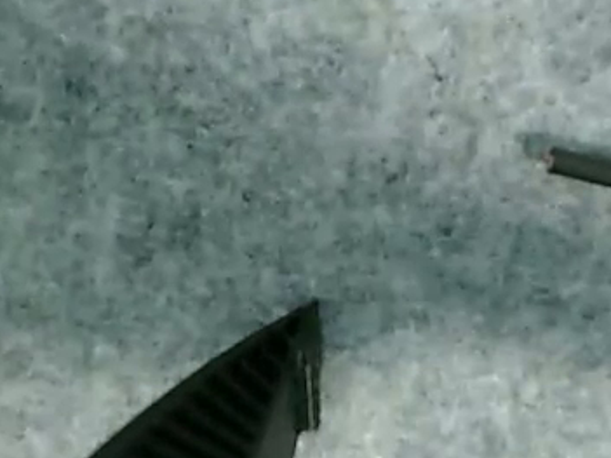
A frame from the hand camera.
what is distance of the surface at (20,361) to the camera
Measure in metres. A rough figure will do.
Close to 0.12 m.
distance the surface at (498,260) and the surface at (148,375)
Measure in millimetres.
About 56 mm apart.
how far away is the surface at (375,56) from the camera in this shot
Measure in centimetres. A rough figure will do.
Roughly 11 cm.
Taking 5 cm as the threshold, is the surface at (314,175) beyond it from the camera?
yes
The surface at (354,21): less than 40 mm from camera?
no
